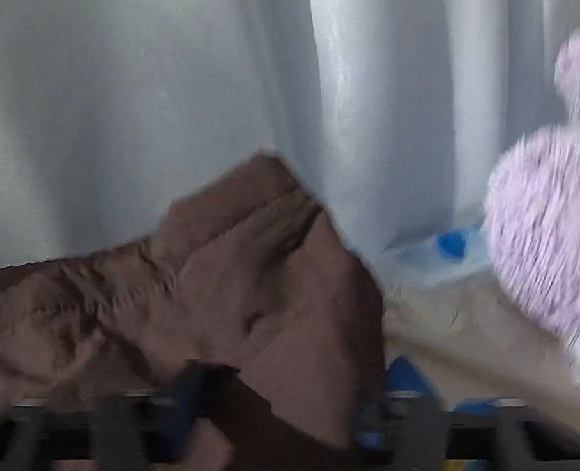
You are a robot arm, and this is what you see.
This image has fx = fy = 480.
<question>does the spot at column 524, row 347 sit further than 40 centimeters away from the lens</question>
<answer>no</answer>
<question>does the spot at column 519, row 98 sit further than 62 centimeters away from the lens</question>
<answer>no</answer>
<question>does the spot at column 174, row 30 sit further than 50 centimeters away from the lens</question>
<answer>no</answer>
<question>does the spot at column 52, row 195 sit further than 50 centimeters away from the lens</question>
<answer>no</answer>
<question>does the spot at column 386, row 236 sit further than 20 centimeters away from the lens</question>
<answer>yes</answer>
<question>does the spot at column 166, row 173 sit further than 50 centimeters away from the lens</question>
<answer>no</answer>
